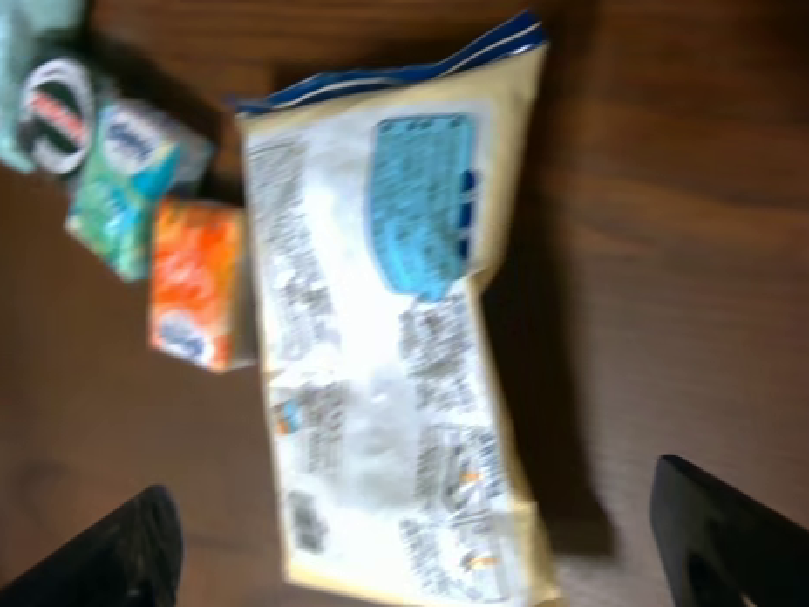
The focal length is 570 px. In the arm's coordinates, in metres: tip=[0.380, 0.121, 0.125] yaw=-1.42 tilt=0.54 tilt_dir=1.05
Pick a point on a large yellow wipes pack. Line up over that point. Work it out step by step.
Large yellow wipes pack: pixel (386, 147)
Spot straight below the gripper: (549, 370)
Offset right in the picture ≈ -0.045 m
Offset up in the picture ≈ 0.079 m
Picture right, in the arm's axes = (cos(yaw), sin(yaw)) = (cos(-1.42), sin(-1.42)) = (0.150, -0.989)
Picture up, in the arm's axes = (-sin(yaw), cos(yaw)) = (0.989, 0.150)
Move = offset right × picture right + offset up × picture up = -0.045 × (0.150, -0.989) + 0.079 × (0.989, 0.150) = (0.071, 0.056) m
Goal = tip + move = (0.380, 0.121) + (0.071, 0.056) = (0.451, 0.177) m
Distance to move = √(0.071² + 0.056²) = 0.090 m
Lined up to begin with (within 0.02 m)? 0.090 ≥ 0.02, so no
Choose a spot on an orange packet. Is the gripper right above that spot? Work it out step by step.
Orange packet: pixel (199, 321)
Spot straight below the gripper: (549, 370)
Offset right in the picture ≈ -0.148 m
Offset up in the picture ≈ 0.013 m
Picture right, in the arm's axes = (cos(yaw), sin(yaw)) = (cos(-1.42), sin(-1.42)) = (0.150, -0.989)
Picture up, in the arm's axes = (-sin(yaw), cos(yaw)) = (0.989, 0.150)
Move = offset right × picture right + offset up × picture up = -0.148 × (0.150, -0.989) + 0.013 × (0.989, 0.150) = (-0.009, 0.148) m
Goal = tip + move = (0.380, 0.121) + (-0.009, 0.148) = (0.371, 0.269) m
Distance to move = √((-0.009)² + 0.148²) = 0.148 m
Lined up (within 0.02 m)? 0.148 ≥ 0.02, so no
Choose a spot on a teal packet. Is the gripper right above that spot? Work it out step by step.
Teal packet: pixel (149, 157)
Spot straight below the gripper: (549, 370)
Offset right in the picture ≈ -0.174 m
Offset up in the picture ≈ 0.086 m
Picture right, in the arm's axes = (cos(yaw), sin(yaw)) = (cos(-1.42), sin(-1.42)) = (0.150, -0.989)
Picture up, in the arm's axes = (-sin(yaw), cos(yaw)) = (0.989, 0.150)
Move = offset right × picture right + offset up × picture up = -0.174 × (0.150, -0.989) + 0.086 × (0.989, 0.150) = (0.059, 0.185) m
Goal = tip + move = (0.380, 0.121) + (0.059, 0.185) = (0.439, 0.306) m
Distance to move = √(0.059² + 0.185²) = 0.194 m
Lined up (within 0.02 m)? 0.194 ≥ 0.02, so no
